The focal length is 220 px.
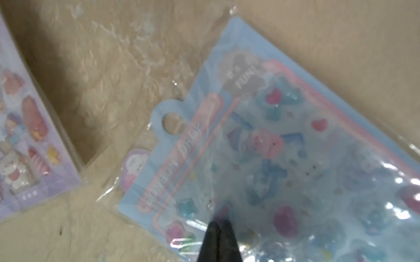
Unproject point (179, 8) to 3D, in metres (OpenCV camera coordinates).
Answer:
(-0.012, -0.046, 0.086)

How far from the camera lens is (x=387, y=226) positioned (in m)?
0.09

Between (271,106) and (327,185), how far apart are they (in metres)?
0.04

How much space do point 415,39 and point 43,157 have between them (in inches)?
6.41

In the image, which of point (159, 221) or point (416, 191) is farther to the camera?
point (159, 221)

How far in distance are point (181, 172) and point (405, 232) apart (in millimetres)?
90

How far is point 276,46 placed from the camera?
0.267ft

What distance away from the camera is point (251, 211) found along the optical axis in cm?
9.7

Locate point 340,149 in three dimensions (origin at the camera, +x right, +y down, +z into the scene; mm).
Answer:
(49, 6, 84)

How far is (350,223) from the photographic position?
88 mm

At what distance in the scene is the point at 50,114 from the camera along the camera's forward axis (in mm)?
108

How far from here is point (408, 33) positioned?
0.07 meters

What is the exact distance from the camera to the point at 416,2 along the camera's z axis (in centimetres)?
7.0

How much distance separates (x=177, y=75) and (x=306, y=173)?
0.06 metres

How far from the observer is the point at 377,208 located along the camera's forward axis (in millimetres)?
85

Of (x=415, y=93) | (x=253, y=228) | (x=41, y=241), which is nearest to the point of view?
(x=415, y=93)

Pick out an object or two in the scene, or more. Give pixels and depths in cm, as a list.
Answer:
- pale blue sheet (336, 191): 8.7 cm

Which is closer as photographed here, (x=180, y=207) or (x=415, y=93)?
(x=415, y=93)
